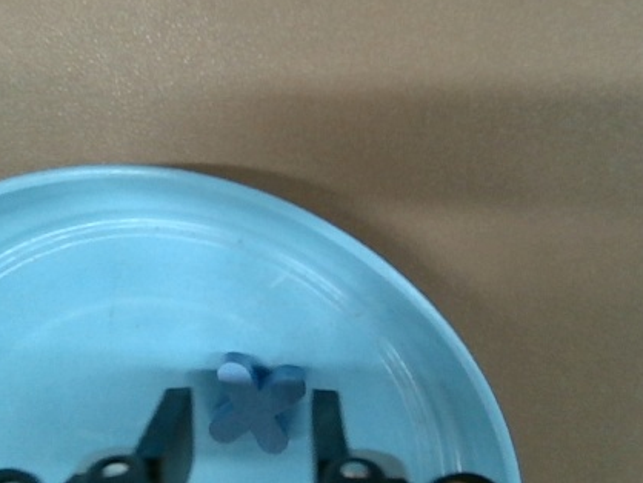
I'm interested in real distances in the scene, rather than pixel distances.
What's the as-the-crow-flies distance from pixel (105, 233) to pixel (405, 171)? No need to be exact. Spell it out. three inches
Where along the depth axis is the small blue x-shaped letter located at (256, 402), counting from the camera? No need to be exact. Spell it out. six inches
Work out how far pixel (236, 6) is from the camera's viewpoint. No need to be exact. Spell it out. six inches
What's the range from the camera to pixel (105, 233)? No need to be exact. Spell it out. six inches
